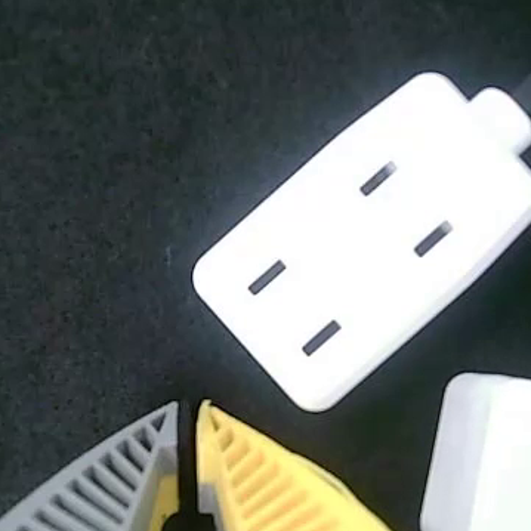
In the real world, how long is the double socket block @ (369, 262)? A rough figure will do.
2 in

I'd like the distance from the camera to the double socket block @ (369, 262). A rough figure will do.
4 in

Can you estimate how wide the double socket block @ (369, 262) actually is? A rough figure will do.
1 in

